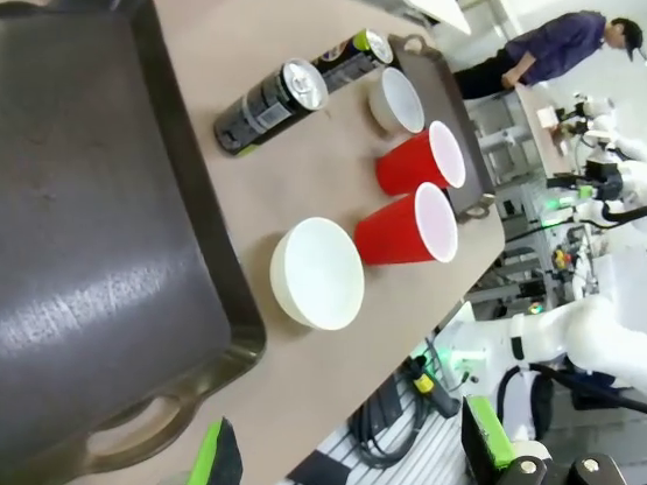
Q: what depth is the point at (x=106, y=358) at
Measure in centimeters.
A: 29.3 centimetres.
Q: what depth is the point at (x=294, y=433) at
Measure in centimeters.
A: 45.4 centimetres.
Q: what depth is the point at (x=70, y=16) at
Measure in centimeters.
A: 29.8 centimetres.
Q: what depth is the point at (x=162, y=269) at
Measure in centimeters.
A: 35.5 centimetres.
